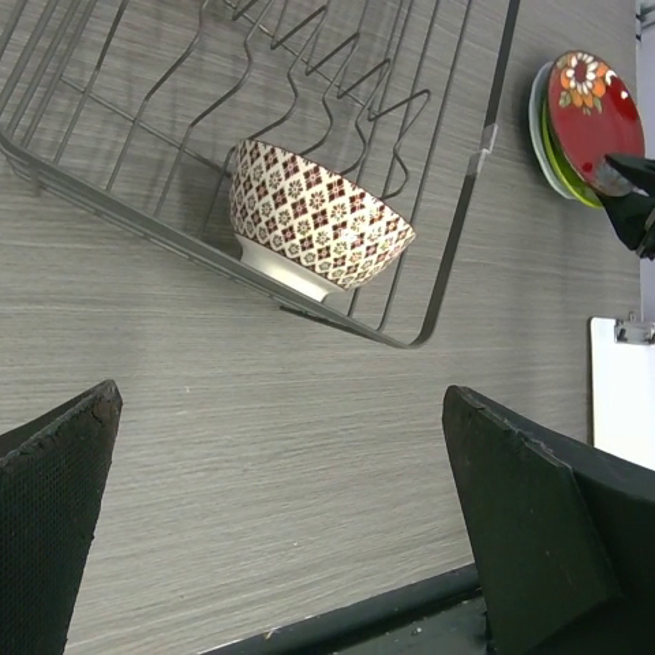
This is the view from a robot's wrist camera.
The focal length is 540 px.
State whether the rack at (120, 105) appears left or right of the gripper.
To bring the tool in line with the rack at (120, 105), nudge it left.
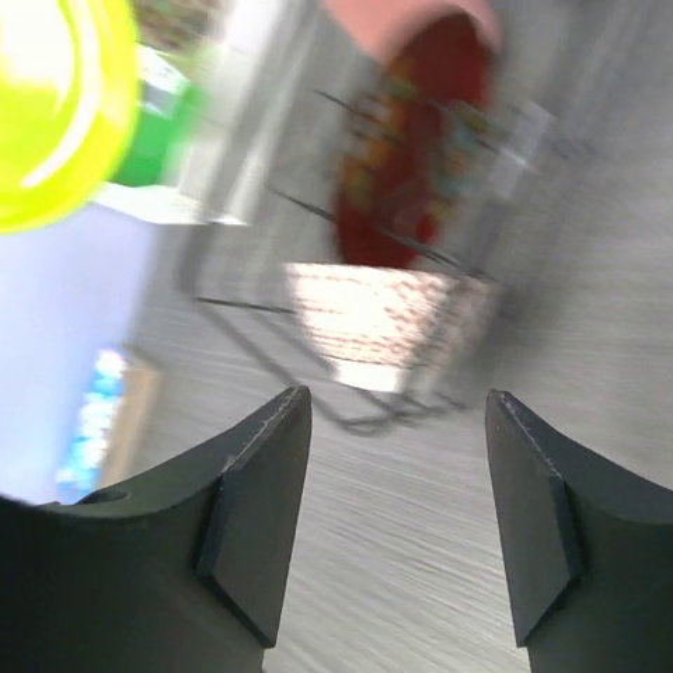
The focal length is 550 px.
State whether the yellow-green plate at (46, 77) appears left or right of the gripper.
To bring the tool in line with the yellow-green plate at (46, 77), nudge it left.
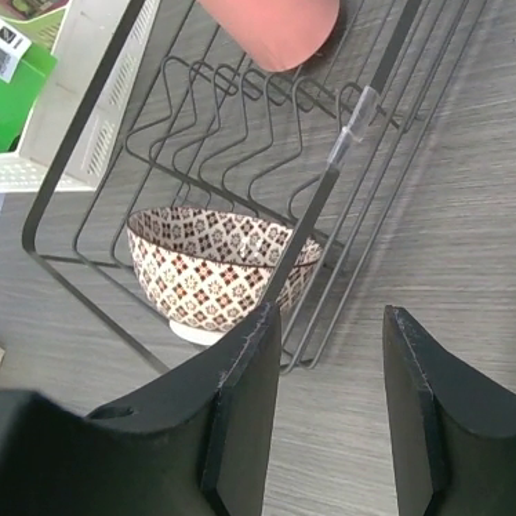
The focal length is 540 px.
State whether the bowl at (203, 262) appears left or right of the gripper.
To bring the tool in line with the bowl at (203, 262), nudge it left.
